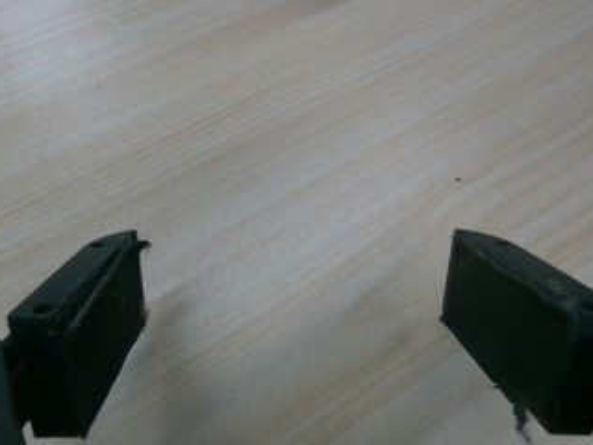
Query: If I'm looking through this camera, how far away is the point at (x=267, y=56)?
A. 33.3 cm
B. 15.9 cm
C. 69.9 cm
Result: B
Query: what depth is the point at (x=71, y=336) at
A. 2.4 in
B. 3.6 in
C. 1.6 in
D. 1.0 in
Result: A
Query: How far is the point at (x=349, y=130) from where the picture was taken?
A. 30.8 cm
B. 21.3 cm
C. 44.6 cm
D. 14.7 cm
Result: D
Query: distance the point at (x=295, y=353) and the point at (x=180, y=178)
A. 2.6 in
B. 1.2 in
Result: A
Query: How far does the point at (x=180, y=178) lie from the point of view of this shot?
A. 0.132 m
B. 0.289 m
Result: A
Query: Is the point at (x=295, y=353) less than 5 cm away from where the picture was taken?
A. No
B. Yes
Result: A
